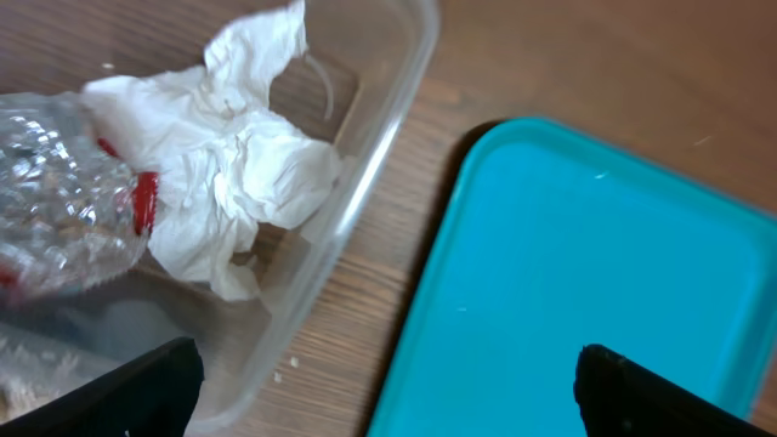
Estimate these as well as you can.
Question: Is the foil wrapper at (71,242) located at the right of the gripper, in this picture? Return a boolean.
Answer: False

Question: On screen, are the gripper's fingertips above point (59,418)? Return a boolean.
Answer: True.

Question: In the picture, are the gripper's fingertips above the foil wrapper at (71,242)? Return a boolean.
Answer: False.

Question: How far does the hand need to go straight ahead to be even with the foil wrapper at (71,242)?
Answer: About 7 centimeters.

